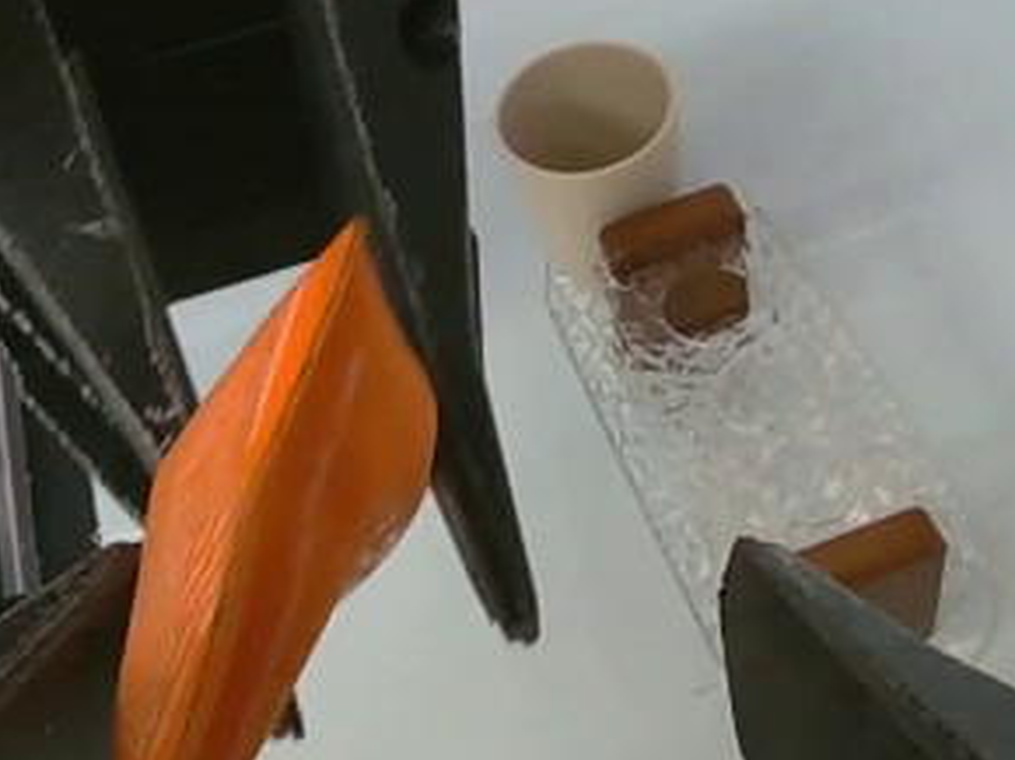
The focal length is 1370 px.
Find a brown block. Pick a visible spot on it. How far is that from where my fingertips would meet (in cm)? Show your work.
Where the fingertips would meet: at (441, 566), depth ≈ 14.9 cm
Brown block: at (652, 236), depth ≈ 56.8 cm
Ahead = object depth − fingertip depth = 56.8 − 14.9 = 41.9 cm
Right of the fingertips ≈ 8.4 cm
Down from the fingertips ≈ -8.9 cm
Total distance = √(ahead² + right² + down²) = √(41.9² + 8.4² + (-8.9)²) = 43.7 cm
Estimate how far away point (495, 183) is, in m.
0.72
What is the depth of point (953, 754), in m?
0.09
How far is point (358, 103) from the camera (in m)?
0.17
